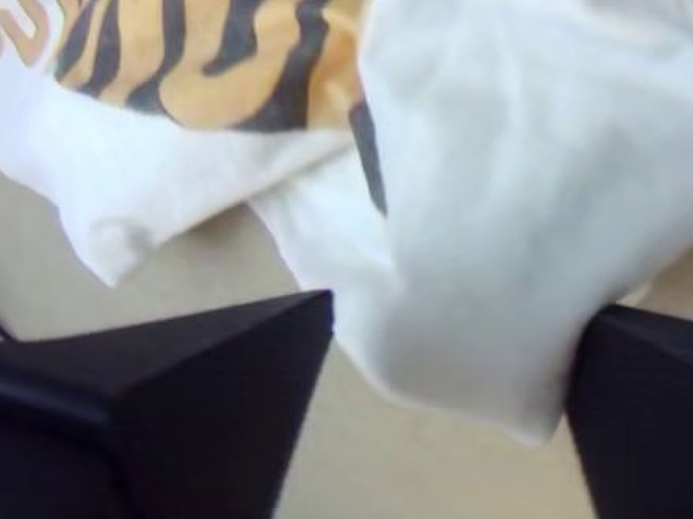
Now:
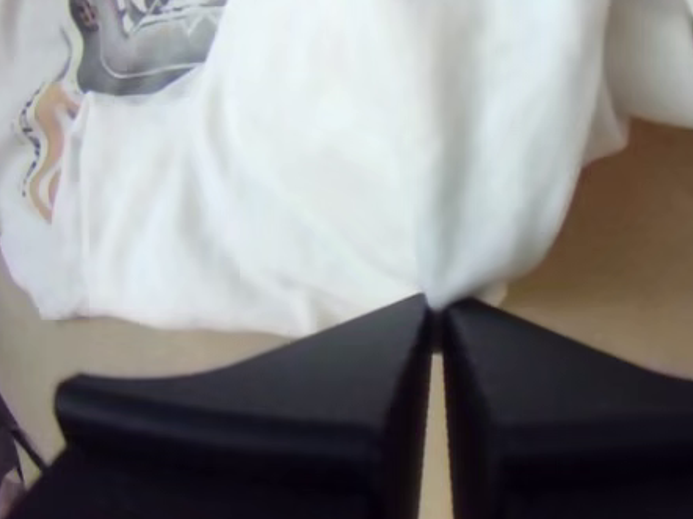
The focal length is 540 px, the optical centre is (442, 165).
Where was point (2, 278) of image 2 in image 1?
out of view
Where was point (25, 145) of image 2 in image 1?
out of view
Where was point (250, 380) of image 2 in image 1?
on the gripper
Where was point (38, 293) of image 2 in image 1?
out of view
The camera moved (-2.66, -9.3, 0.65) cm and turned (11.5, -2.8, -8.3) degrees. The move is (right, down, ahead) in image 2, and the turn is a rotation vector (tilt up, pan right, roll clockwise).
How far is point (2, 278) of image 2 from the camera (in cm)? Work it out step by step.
Match in image 1: out of view, so can't triangulate
Depth by eye ≈ 32.6 cm
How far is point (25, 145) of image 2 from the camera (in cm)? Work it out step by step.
Match in image 1: out of view, so can't triangulate
Depth by eye ≈ 26.8 cm
